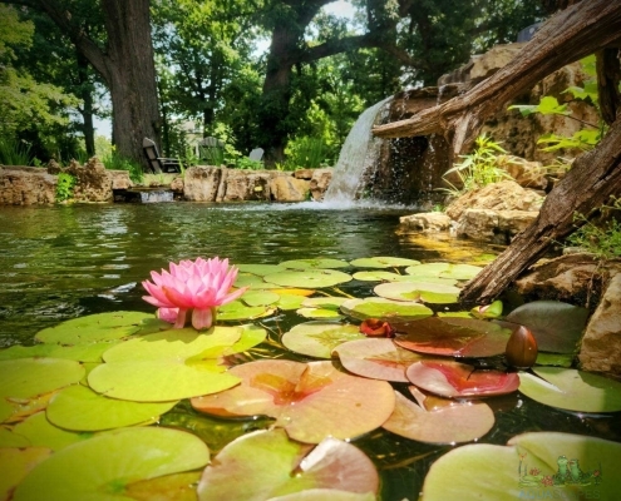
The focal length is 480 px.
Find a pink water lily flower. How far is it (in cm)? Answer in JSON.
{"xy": [192, 291], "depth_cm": 68.1}
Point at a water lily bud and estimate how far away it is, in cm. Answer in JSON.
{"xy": [521, 348], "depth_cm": 60.2}
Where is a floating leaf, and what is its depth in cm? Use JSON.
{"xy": [305, 400], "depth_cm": 54.6}
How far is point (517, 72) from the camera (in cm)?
71.0
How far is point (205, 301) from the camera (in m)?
0.689
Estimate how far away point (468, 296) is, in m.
0.832
